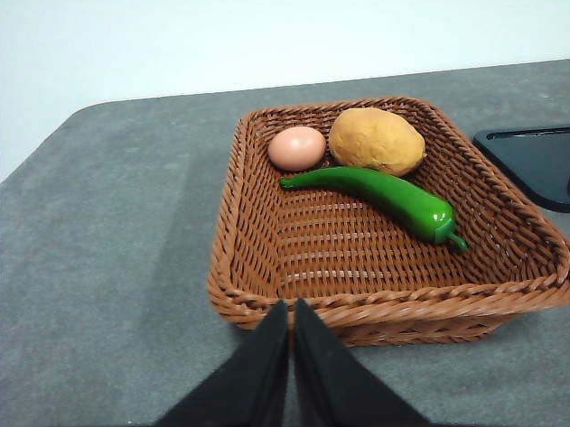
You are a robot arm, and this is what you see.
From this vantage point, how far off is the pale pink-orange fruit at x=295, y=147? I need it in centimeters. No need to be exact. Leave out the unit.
40
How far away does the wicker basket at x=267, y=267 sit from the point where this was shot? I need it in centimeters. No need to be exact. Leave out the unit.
29
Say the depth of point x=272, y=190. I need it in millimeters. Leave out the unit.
373
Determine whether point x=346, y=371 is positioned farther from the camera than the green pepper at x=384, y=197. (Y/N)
N
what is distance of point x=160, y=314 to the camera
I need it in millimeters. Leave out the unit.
283
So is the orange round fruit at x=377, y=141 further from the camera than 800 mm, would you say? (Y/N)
N
